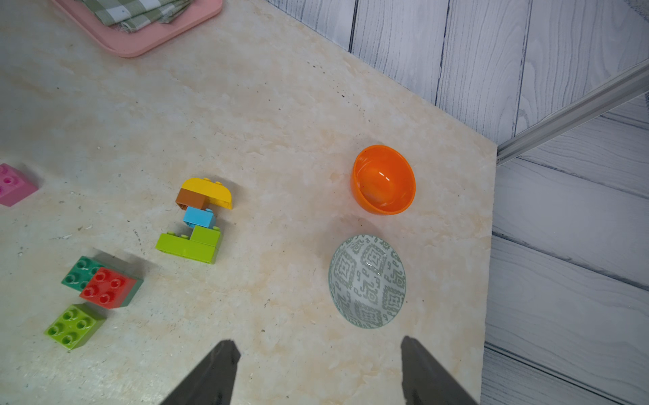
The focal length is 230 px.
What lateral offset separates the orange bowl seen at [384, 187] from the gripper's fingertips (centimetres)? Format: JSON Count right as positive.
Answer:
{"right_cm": 10.6}
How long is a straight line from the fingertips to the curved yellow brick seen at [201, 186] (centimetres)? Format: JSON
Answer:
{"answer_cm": 27.2}
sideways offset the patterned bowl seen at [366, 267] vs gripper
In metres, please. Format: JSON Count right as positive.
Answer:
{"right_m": 0.068}
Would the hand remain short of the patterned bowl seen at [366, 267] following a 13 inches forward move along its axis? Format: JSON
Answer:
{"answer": false}
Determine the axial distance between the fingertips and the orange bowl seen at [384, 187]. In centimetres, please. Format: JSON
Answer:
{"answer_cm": 30.6}
